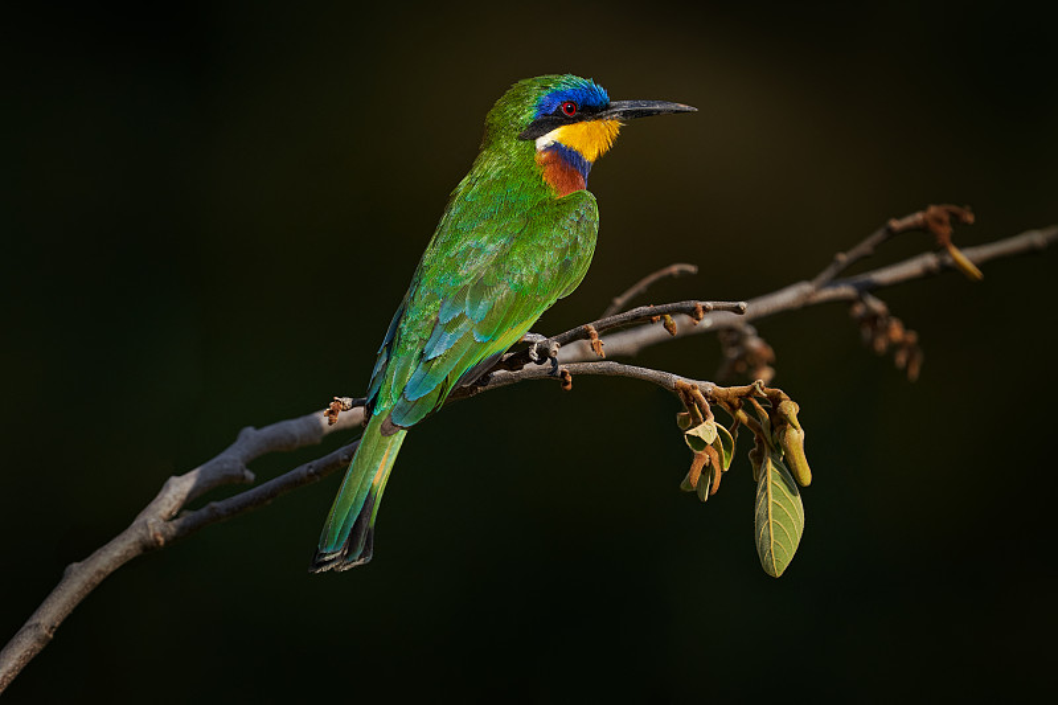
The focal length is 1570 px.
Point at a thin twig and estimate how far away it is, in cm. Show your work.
Position in the image: (622, 322)
Edge pixels: (497, 367), (743, 303)
Size in the image = sqrt((743 - 497)**2 + (367 - 303)**2) = 254 px
Actual size ~ 7.6 cm
Depth = focal length * actual size / size in the image = 1570 * 7.6 / 254 = 47.0 cm
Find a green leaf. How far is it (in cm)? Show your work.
Position in the image: (778, 516)
Edge pixels: (776, 455), (778, 576)
Size in the image = sqrt((778 - 776)**2 + (576 - 455)**2) = 121 px
Actual size ~ 3.5 cm
Depth = focal length * actual size / size in the image = 1570 * 3.5 / 121 = 45.4 cm
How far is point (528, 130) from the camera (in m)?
0.705
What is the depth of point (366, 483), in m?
0.539
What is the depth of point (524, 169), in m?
0.690
